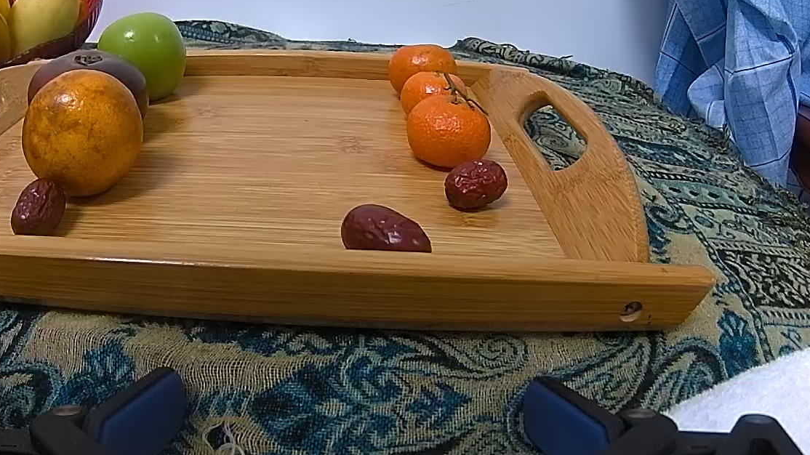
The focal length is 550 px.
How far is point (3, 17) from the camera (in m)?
0.42
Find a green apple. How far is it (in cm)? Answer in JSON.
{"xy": [149, 41], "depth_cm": 29.3}
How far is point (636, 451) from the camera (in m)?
0.07
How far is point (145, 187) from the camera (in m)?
0.23
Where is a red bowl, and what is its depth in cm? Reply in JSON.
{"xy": [76, 38], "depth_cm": 49.5}
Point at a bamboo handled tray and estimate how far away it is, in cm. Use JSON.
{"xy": [254, 162], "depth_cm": 24.8}
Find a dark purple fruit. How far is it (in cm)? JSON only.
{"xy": [367, 228], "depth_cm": 17.8}
